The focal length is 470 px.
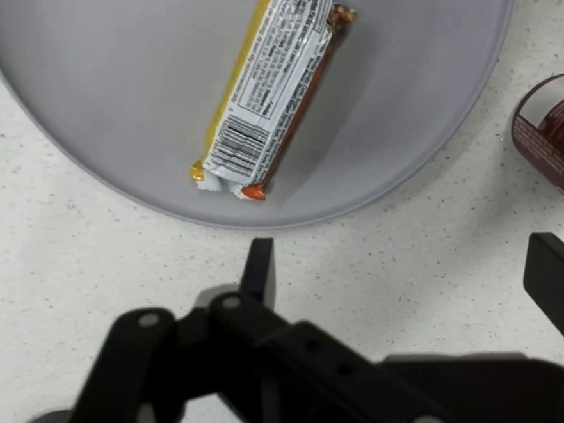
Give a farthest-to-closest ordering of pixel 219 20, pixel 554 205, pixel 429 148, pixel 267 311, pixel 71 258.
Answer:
pixel 71 258 > pixel 554 205 > pixel 429 148 > pixel 219 20 > pixel 267 311

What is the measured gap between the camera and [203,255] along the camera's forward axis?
0.329 m

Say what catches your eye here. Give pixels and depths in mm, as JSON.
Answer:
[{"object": "bar", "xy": [271, 91], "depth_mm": 235}]

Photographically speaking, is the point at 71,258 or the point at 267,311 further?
the point at 71,258

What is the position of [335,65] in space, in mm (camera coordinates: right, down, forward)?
(30, -81, 255)

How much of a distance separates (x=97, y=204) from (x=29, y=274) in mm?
81

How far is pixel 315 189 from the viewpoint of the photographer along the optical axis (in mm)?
293

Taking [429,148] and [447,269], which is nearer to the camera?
[429,148]

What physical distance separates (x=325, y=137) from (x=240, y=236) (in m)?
0.092

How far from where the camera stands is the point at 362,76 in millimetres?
258

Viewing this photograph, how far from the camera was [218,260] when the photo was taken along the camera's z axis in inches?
13.04

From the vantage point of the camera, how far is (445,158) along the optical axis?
28.8 centimetres

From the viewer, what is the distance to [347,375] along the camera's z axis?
3.18 inches

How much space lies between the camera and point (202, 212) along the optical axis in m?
0.296

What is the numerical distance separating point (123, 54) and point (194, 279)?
160 millimetres

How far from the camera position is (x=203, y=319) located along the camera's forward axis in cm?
11.8

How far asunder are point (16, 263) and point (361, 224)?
0.238 m

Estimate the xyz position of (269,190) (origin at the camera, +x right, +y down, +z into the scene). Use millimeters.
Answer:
(-8, -13, 295)
